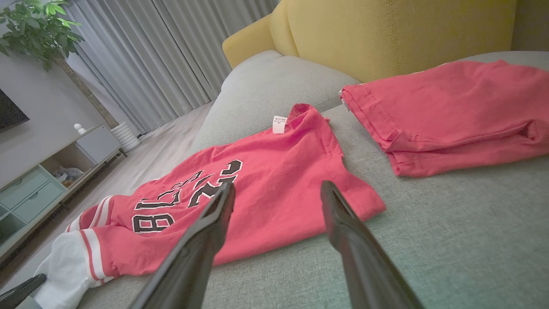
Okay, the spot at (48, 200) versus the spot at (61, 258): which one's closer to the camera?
spot at (61, 258)
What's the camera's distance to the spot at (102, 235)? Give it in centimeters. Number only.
26.0
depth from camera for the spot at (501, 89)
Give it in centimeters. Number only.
16.3
